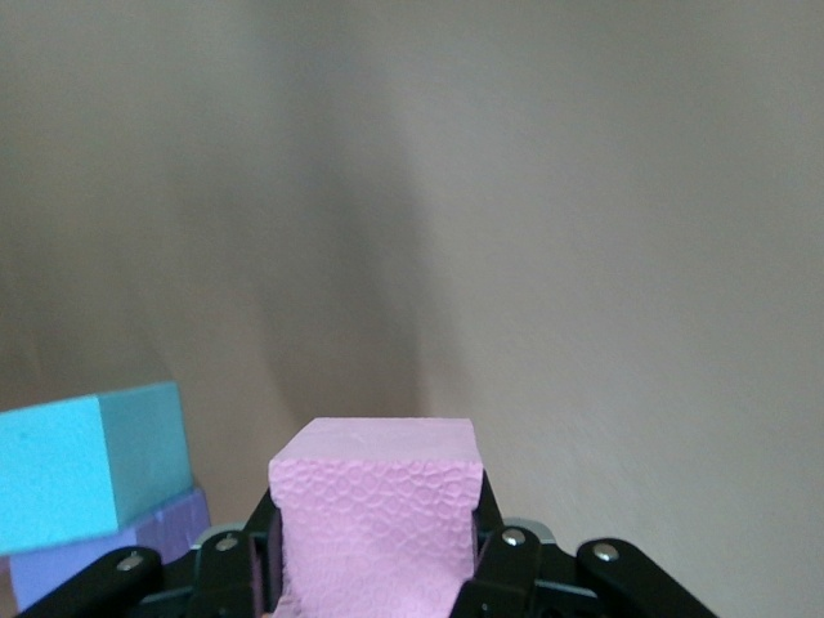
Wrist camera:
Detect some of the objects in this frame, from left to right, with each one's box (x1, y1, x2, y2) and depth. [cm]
- blue foam block: [0, 382, 192, 554], 21.1 cm
- blue foam block: [10, 489, 210, 610], 23.6 cm

